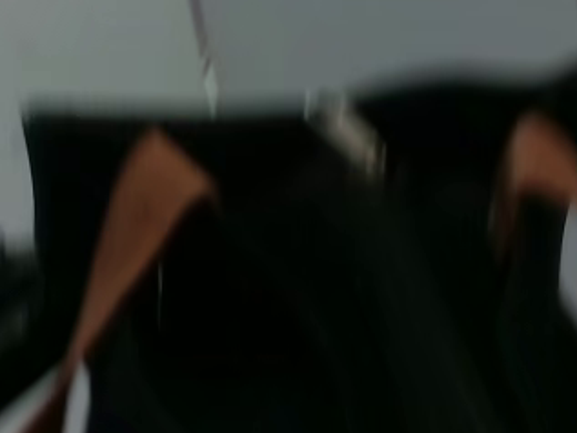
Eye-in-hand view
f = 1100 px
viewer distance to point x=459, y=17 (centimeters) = 66
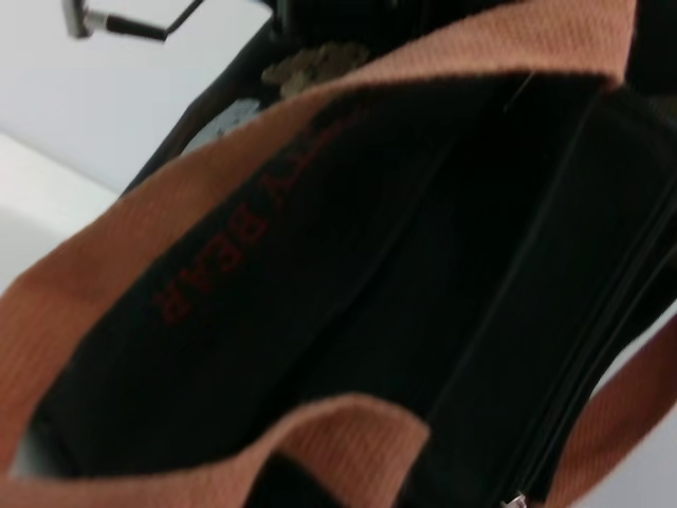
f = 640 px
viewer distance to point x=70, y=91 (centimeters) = 72
